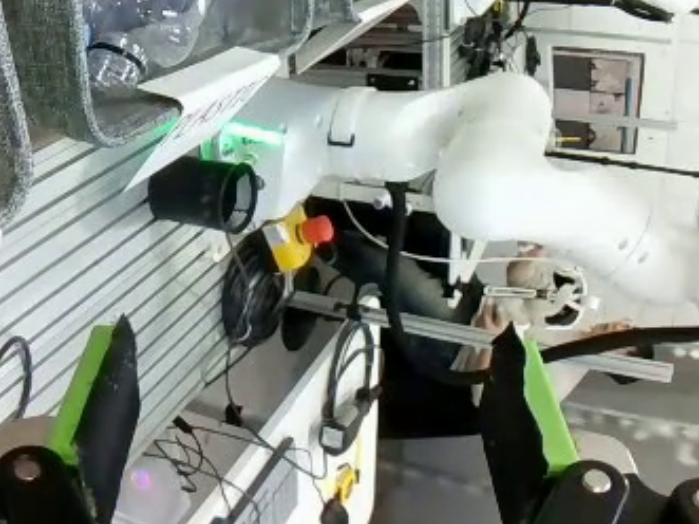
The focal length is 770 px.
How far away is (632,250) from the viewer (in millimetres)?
789

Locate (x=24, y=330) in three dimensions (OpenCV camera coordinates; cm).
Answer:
(-31.0, 7.1, 69.1)

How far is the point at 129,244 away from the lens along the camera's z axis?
32.70 inches

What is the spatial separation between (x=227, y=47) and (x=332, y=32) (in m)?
0.15

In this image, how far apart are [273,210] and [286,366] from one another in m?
0.31

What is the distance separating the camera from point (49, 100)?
396 mm

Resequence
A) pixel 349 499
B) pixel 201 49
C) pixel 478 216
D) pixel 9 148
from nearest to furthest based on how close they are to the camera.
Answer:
pixel 9 148 < pixel 201 49 < pixel 478 216 < pixel 349 499

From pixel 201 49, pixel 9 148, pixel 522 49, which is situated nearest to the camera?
pixel 9 148

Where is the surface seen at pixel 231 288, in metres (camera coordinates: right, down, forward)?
(-0.163, 0.038, 1.053)

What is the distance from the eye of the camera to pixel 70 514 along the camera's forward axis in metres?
0.09

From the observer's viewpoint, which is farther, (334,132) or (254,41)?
(334,132)

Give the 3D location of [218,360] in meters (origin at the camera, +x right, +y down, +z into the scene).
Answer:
(-0.184, 0.141, 1.074)

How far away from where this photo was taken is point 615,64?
2.59 meters

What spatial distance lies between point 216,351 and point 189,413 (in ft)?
0.34

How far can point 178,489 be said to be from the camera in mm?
964

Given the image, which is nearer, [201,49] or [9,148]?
[9,148]

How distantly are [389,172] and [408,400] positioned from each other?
2001mm

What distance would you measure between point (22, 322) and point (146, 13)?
1.072 feet

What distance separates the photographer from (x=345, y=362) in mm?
1229

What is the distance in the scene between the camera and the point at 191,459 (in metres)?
1.03

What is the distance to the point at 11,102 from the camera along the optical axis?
31.6cm

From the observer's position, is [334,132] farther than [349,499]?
No

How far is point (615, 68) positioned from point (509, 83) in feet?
6.48
